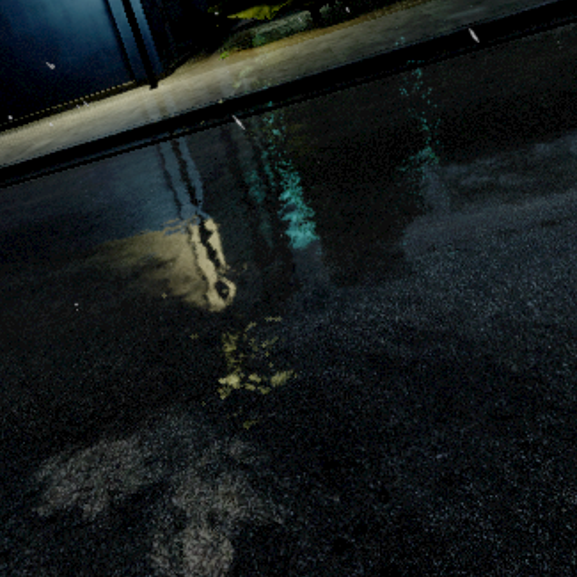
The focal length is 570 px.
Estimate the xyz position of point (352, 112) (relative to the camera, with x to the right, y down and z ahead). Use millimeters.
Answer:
(760, -2203, 7100)

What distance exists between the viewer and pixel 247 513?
225 centimetres

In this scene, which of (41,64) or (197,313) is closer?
(197,313)

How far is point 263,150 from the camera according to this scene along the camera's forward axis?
6.69 m

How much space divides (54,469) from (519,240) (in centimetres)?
278

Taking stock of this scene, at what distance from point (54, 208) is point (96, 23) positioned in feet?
41.6

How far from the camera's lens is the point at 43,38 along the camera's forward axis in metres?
16.8

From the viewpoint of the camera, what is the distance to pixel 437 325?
3.00 m

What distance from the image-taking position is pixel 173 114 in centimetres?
912

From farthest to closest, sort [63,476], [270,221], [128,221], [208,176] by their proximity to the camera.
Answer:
1. [208,176]
2. [128,221]
3. [270,221]
4. [63,476]

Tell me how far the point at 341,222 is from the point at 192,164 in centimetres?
331

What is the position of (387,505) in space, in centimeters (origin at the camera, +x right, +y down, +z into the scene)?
(32, 73, 218)

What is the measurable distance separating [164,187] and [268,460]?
4.59 meters

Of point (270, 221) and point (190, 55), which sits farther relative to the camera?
point (190, 55)

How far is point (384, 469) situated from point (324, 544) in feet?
1.22

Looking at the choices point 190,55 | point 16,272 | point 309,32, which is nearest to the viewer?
point 16,272

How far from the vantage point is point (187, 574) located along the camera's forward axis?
6.83 feet

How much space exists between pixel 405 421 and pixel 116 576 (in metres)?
1.25

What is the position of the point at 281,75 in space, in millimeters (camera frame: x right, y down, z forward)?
(-140, -3727, 9662)

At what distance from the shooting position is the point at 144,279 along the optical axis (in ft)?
14.1

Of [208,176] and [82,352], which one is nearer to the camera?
[82,352]

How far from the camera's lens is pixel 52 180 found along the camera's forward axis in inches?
336

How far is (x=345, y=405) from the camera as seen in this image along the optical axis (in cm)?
265
